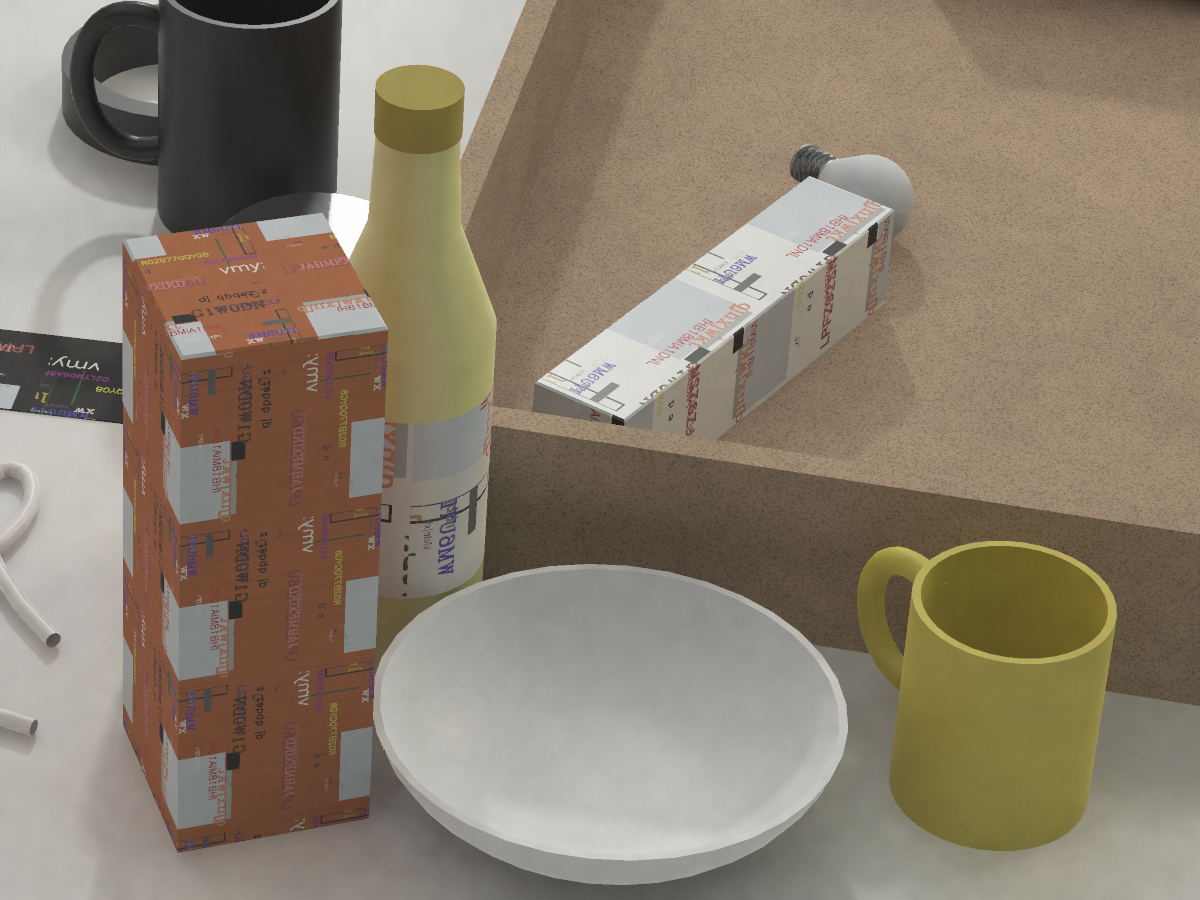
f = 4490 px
Q1. Would you say point x=677, y=134 sits under 1 m away from the camera? Yes or no?
A1. No.

Q2. From the camera, how far is point x=680, y=335? Reply in plain English.
A2. 1.72 m from the camera.

Q3. In three-dimensional space, how far apart are point x=248, y=571 and the mug located at x=986, y=712? Reply in plain English.
A3. About 0.26 m apart.

Q4. Depth of the box located at x=251, y=527 from the viewer? Reply in plain English.
A4. 1.46 m.

